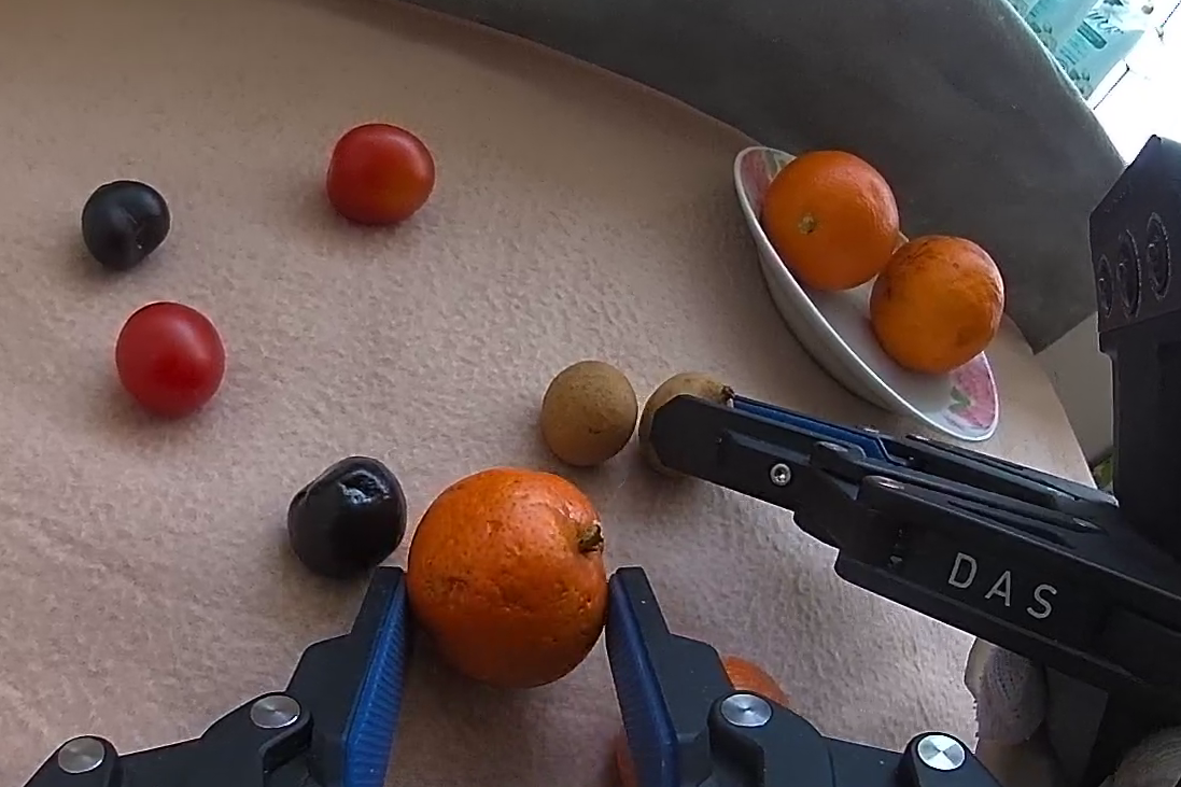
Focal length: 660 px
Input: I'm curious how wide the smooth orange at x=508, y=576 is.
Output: roughly 3.4 cm
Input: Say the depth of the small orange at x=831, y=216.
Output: roughly 24.2 cm
